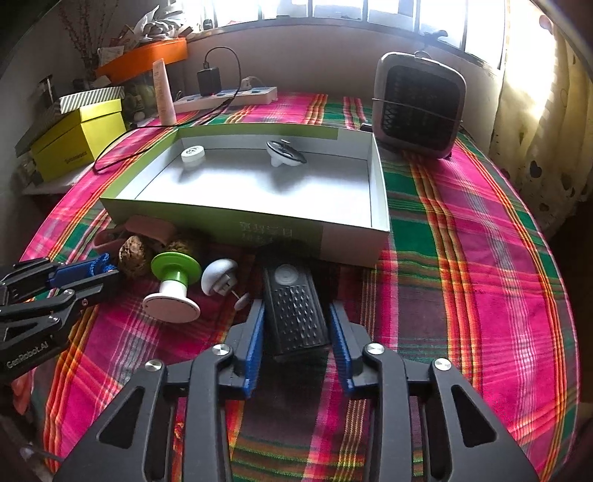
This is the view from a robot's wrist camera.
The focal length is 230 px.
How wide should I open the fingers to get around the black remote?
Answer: 2.6 centimeters
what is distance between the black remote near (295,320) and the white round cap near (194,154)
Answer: 20.6 centimeters
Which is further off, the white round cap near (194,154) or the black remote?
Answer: The white round cap
